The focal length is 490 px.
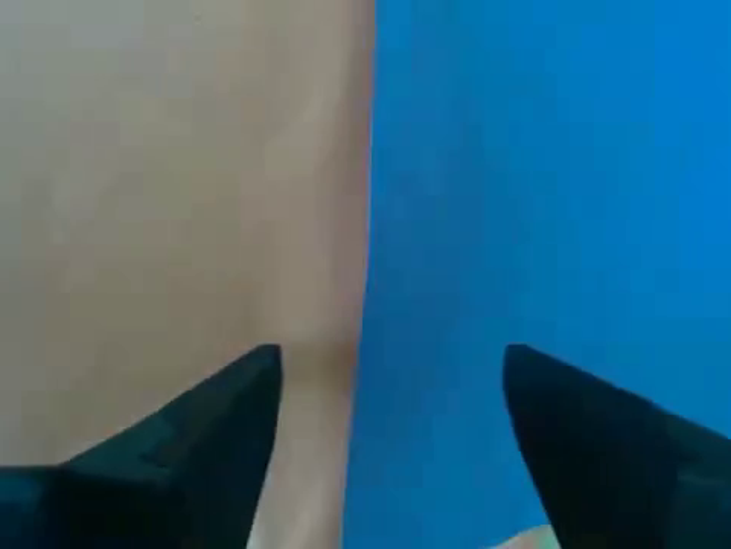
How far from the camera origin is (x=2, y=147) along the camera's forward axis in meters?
0.076

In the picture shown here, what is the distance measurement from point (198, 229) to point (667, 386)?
0.169 meters

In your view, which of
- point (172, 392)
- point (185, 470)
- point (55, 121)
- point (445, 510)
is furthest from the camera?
point (445, 510)

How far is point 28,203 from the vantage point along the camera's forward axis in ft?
0.262

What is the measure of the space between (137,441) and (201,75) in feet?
0.201

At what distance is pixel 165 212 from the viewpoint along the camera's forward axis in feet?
0.296

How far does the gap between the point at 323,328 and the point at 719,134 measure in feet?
0.436

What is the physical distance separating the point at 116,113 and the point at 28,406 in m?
0.058

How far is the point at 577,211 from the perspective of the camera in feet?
0.448

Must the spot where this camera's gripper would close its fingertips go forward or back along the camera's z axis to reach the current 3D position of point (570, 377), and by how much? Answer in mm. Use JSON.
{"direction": "back", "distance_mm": 22}

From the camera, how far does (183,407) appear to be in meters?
0.071

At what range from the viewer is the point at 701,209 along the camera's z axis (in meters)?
0.158

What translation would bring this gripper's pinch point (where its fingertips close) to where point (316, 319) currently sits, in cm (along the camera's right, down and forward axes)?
(-1.6, -1.0, 0.2)

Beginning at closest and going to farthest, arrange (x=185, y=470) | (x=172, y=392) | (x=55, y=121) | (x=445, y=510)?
(x=185, y=470)
(x=55, y=121)
(x=172, y=392)
(x=445, y=510)

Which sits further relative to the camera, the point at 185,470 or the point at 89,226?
the point at 89,226

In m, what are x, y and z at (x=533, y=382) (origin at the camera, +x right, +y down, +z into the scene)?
(0.031, 0.020, 0.092)

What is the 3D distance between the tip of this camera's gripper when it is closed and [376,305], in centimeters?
1.5

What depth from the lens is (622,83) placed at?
130 mm

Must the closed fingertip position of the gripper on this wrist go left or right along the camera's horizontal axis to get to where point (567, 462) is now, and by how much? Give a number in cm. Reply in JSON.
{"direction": "right", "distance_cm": 2.8}

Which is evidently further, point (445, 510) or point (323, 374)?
point (445, 510)

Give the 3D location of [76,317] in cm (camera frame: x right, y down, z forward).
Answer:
(-5.4, 0.8, 8.9)

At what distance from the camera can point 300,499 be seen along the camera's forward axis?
0.127 meters

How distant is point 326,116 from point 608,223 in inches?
3.56

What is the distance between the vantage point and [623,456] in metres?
0.068

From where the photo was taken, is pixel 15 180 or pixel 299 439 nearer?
pixel 15 180

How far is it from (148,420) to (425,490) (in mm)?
101

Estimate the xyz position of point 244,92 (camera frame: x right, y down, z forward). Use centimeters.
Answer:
(-2.2, -3.3, 9.0)
